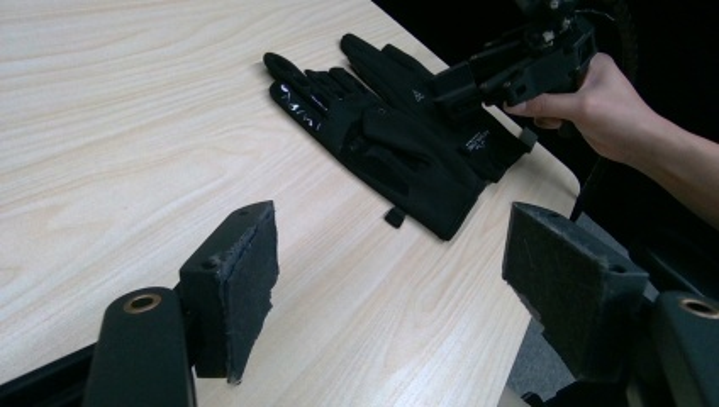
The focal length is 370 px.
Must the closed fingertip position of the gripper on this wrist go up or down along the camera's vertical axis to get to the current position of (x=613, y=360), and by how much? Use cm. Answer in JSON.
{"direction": "down", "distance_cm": 2.3}

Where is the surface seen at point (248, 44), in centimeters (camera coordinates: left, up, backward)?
(10.1, 14.3, -33.1)

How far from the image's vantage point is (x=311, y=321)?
0.214 metres

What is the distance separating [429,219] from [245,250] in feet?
0.727

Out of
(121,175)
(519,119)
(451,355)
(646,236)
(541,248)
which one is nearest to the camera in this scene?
(541,248)

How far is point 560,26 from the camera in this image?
0.979 ft

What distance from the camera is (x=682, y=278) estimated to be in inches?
12.25

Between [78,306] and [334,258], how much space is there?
137 mm

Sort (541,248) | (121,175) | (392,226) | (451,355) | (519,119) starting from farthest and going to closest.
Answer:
(519,119), (392,226), (451,355), (121,175), (541,248)

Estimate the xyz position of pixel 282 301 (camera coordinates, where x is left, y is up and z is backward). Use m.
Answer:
(0.045, -0.056, -0.213)

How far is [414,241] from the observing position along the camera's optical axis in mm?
279

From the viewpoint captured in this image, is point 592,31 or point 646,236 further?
point 646,236

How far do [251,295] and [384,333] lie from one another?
0.532 ft

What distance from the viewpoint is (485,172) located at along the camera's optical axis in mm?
344

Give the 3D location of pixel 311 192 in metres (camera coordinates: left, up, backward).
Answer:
(0.035, 0.008, -0.266)

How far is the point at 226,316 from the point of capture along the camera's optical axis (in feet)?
0.229

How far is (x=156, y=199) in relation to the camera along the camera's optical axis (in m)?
0.217

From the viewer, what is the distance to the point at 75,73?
0.794 ft

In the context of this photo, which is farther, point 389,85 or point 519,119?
point 519,119

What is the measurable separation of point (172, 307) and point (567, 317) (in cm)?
7.7

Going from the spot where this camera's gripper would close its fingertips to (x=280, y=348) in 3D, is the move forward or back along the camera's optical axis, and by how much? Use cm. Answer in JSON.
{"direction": "forward", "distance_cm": 8.5}

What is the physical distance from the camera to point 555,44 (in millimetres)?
302

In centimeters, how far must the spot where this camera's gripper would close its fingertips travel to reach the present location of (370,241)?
15.0

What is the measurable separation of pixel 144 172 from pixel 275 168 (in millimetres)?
82

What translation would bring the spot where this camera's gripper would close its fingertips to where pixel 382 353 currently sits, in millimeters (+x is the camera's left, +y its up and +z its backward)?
(-4, -82, -106)

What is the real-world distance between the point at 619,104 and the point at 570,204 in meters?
0.125
